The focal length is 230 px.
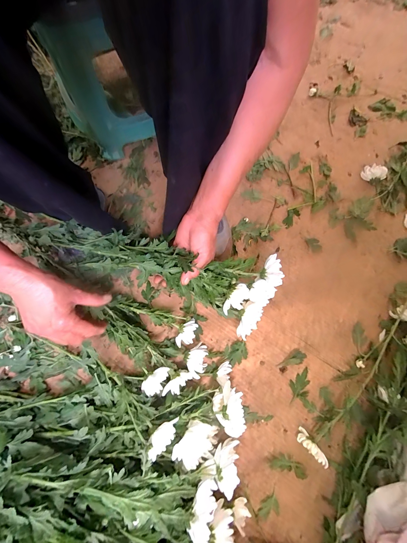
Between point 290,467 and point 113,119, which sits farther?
point 113,119

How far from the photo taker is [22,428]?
35.2 centimetres

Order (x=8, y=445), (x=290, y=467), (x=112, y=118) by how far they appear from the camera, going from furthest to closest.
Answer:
(x=112, y=118), (x=290, y=467), (x=8, y=445)

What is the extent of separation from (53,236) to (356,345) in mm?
597

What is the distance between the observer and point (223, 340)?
442mm

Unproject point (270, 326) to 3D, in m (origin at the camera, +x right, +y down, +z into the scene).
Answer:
(0.128, 0.105, 0.448)

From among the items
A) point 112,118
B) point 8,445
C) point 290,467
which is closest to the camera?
point 8,445

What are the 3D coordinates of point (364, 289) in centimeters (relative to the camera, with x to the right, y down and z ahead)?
(32.0, 3.7, 46.2)

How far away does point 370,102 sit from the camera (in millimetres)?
603

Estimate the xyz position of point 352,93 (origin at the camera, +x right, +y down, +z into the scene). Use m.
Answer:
(0.395, -0.470, 0.617)

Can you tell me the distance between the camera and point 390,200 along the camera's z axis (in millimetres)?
515

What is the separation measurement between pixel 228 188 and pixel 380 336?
390 millimetres

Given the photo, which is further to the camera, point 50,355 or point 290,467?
point 50,355

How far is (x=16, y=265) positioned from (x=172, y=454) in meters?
0.338

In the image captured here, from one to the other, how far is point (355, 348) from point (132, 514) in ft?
1.395

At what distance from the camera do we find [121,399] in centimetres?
36.1

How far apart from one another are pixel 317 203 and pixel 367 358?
328 millimetres

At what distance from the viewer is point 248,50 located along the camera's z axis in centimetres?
19.9

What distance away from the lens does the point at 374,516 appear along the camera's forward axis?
1.026 ft

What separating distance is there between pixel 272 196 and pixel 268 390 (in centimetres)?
40.1

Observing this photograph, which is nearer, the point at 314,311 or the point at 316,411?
the point at 316,411

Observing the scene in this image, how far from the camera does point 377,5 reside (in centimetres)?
72.9

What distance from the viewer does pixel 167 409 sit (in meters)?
0.362
